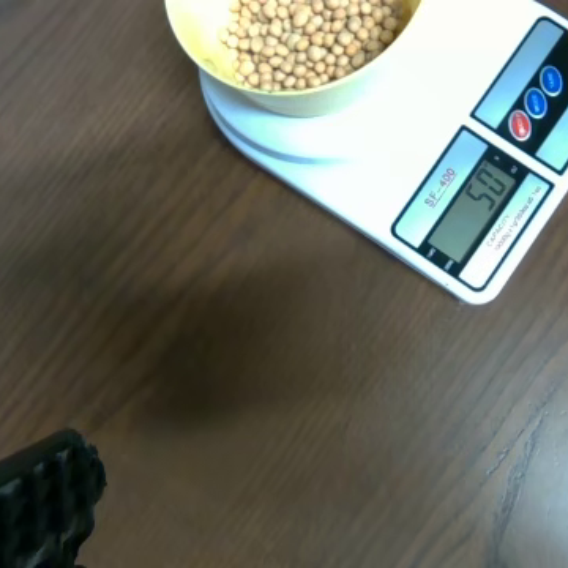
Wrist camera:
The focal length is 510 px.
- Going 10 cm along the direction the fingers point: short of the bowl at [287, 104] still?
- Yes.
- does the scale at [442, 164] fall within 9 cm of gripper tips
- No.
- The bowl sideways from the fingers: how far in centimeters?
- Left 2.4 cm.
